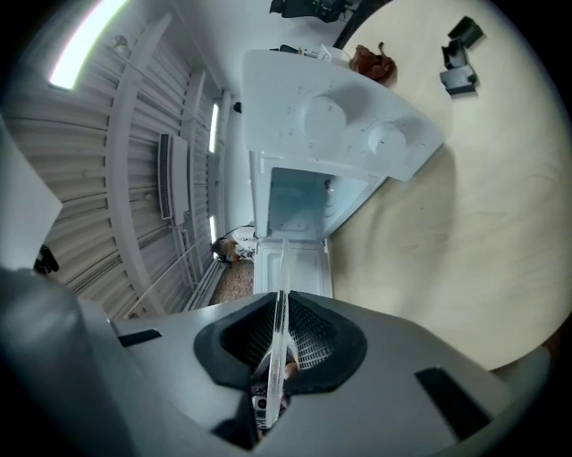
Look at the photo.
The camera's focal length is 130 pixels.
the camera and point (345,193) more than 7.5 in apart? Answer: yes
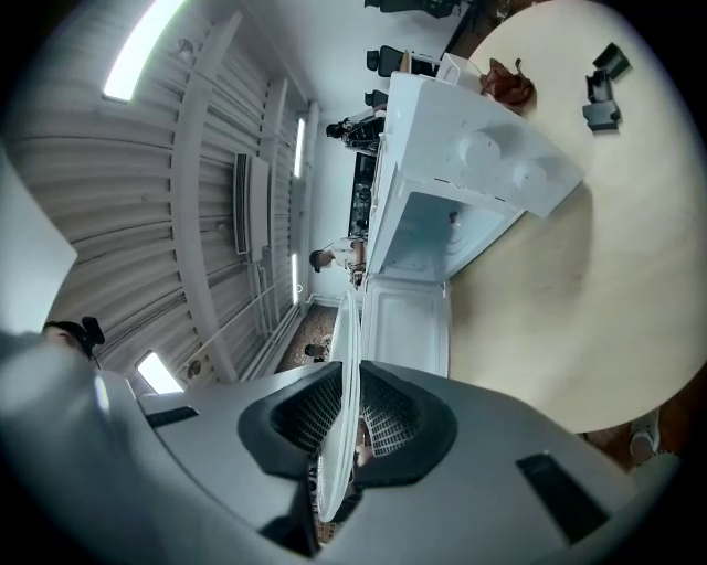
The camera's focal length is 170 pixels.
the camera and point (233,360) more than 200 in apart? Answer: no
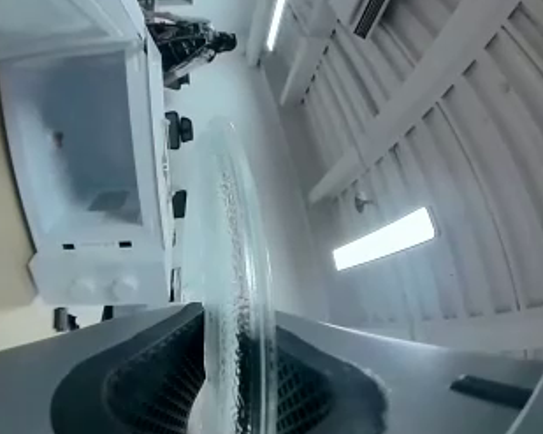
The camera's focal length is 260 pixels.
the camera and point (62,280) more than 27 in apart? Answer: no
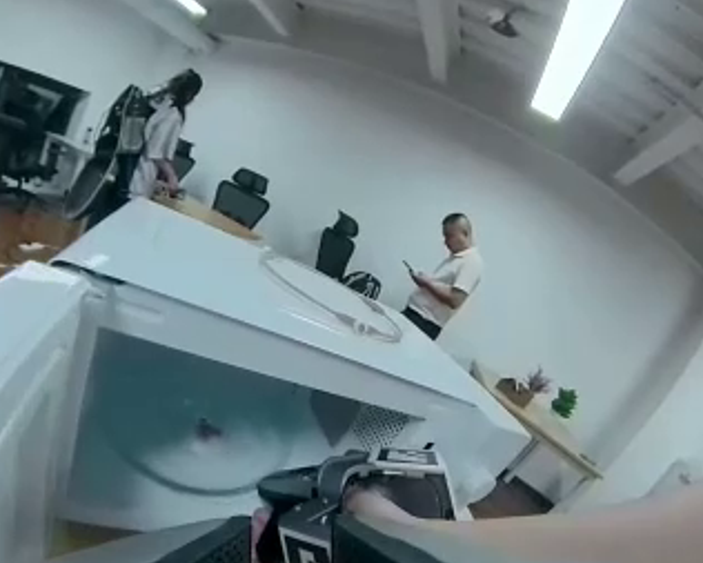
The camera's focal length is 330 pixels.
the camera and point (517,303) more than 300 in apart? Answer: no
